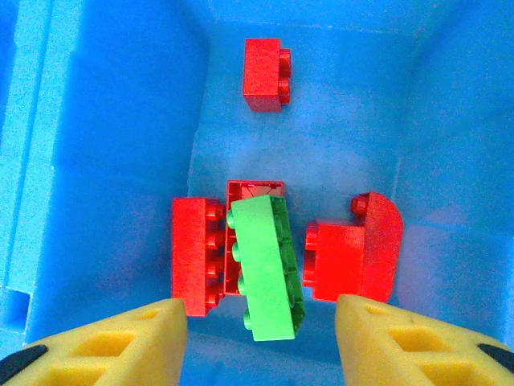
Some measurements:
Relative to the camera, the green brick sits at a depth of 13.9 centimeters.
